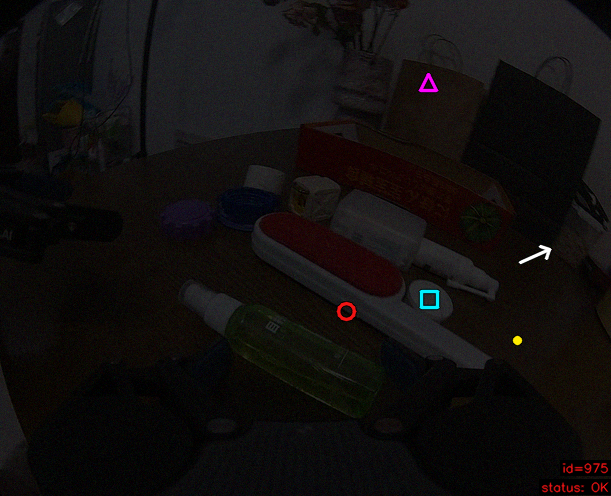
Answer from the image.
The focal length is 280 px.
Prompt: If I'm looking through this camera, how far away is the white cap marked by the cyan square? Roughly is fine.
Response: about 8in

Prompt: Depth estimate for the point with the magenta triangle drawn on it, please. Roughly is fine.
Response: about 19in

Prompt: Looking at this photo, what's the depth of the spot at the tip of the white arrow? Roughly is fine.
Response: about 17in

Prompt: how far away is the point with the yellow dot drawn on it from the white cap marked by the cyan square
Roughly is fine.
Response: about 5in

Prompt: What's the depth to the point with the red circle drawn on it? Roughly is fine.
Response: about 8in

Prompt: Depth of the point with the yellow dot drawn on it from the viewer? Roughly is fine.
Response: about 8in

